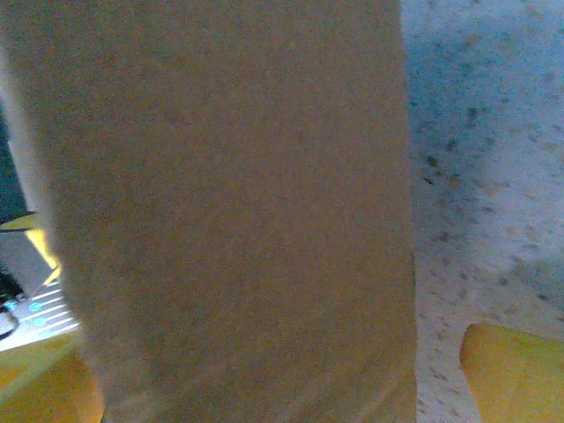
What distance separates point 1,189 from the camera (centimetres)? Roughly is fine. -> It's about 65 centimetres away.
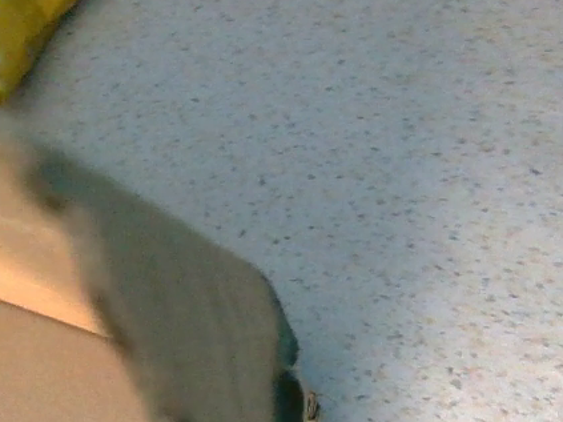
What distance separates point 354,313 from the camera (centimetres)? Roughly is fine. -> It's about 27 centimetres away.
